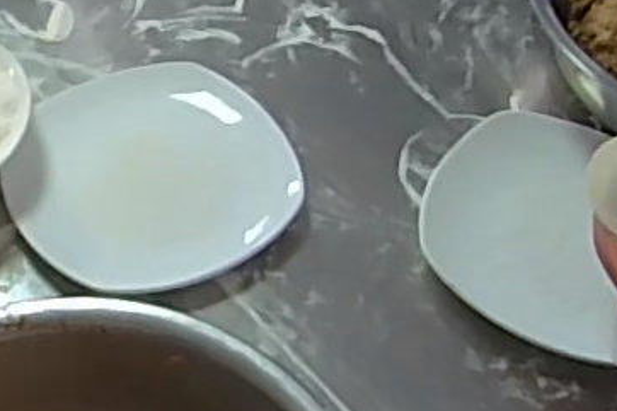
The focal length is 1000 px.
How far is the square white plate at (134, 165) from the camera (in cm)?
66.0
